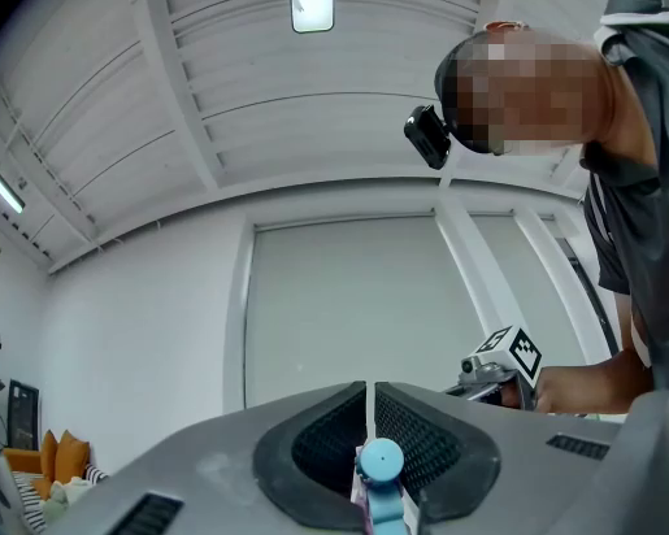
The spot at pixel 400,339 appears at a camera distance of 104 centimetres.
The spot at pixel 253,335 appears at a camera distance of 114 centimetres.
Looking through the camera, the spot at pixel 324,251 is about 144 centimetres away.
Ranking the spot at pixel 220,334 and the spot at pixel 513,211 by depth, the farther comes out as the spot at pixel 513,211.
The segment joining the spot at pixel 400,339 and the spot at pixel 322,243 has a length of 88 centimetres.
